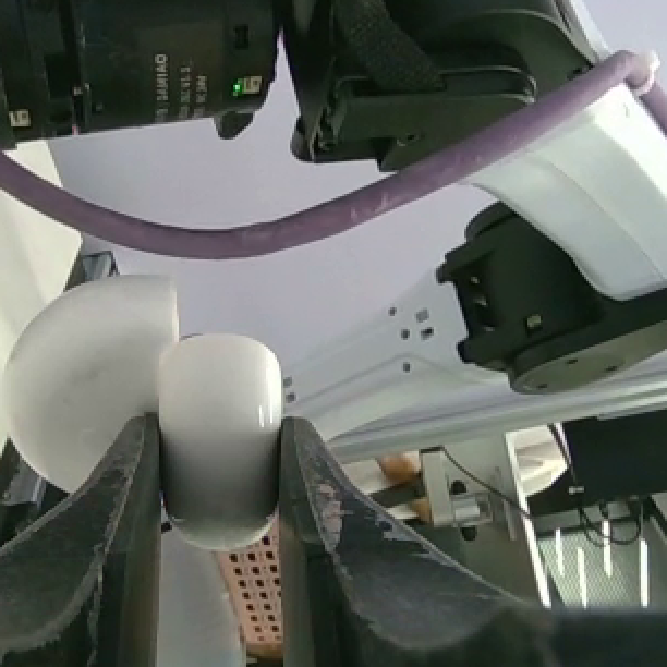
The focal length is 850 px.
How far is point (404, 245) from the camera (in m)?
0.879
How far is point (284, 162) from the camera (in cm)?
83.3
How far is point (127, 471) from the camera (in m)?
0.113
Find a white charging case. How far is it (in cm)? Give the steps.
Position in the image: (221, 432)
Edges: (220, 334), (220, 550)
Apparent size = 550 - 334 = 216 px
Real size ≈ 3.5 cm
Depth = focal length · real size / apparent size = 850 · 3.5 / 216 = 13.8 cm
